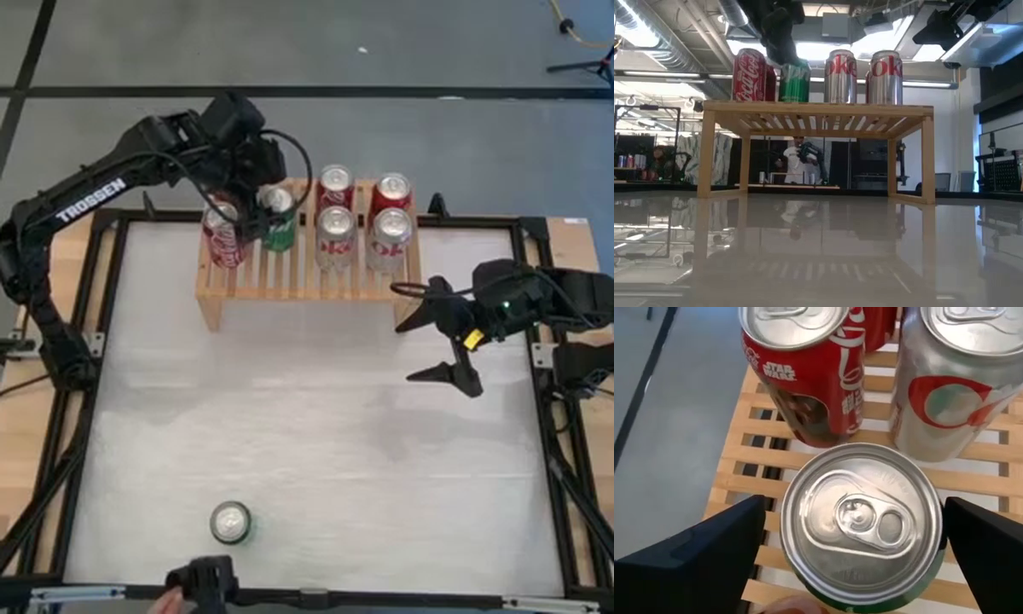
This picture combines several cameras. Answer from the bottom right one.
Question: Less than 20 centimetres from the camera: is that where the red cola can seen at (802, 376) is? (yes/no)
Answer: yes

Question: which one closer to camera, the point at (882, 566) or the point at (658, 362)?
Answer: That would be the point at (882, 566).

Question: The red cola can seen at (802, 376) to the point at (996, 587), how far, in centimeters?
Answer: 11.2 centimetres

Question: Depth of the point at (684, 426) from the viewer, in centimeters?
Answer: Looks like 149.0 centimetres.

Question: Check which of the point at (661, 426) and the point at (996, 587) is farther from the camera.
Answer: I think the point at (661, 426).

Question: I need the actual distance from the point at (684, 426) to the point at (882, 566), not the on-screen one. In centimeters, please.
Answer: ~160.0 centimetres

